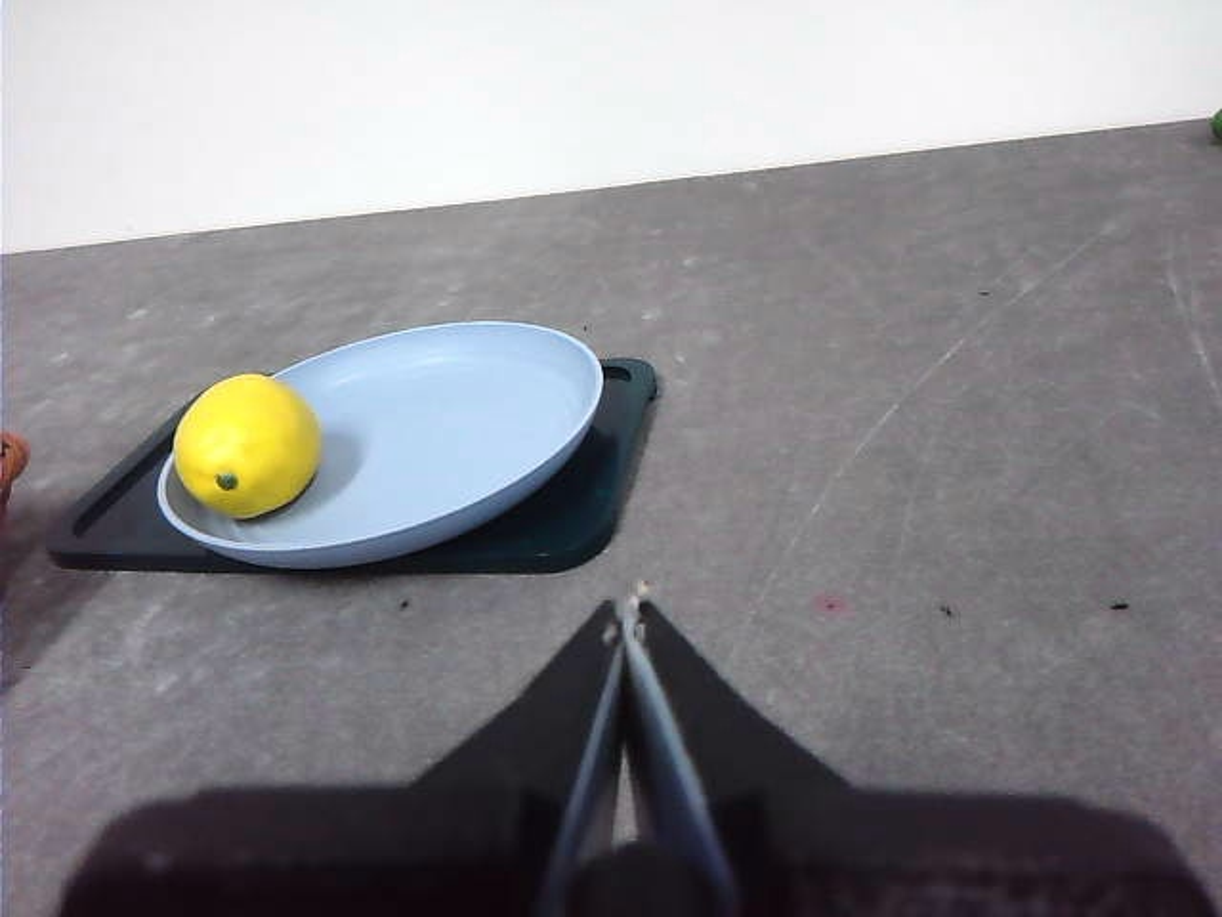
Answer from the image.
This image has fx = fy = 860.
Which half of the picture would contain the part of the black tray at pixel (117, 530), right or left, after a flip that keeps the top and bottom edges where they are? Right
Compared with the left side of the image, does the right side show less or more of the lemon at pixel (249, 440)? Less
